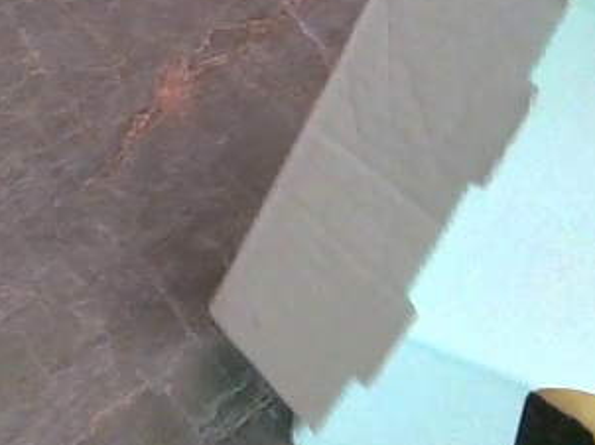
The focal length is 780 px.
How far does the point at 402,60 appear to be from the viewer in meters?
0.14

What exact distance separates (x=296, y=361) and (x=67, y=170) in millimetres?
80

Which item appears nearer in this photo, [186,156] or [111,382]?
[111,382]

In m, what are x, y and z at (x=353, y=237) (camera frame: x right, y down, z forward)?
(0.010, 0.003, 0.156)

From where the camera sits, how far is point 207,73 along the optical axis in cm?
23.6

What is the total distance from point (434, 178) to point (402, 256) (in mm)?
16

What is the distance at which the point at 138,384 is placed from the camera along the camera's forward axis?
0.19 m

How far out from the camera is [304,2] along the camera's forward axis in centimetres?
26.9

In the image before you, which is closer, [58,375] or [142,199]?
[58,375]

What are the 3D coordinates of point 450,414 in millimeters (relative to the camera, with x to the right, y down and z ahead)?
(41, 53, 230)

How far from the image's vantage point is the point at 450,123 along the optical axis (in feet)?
0.46

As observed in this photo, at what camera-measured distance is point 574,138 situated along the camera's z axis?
8.14 inches

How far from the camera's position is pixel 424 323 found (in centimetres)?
23.4

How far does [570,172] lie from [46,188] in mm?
135

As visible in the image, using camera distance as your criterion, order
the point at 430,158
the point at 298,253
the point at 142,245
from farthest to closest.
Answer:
the point at 142,245 → the point at 298,253 → the point at 430,158

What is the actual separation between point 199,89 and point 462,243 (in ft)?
0.28

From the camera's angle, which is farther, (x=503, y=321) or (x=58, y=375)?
(x=503, y=321)

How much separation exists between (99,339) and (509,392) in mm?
124

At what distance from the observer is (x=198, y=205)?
0.21m

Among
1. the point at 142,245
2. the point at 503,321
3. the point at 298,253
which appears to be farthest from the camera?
the point at 503,321

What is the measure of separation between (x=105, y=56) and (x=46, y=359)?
9.0 centimetres

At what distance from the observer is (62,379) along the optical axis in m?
0.18

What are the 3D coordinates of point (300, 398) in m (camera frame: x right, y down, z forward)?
(0.000, 0.037, 0.169)
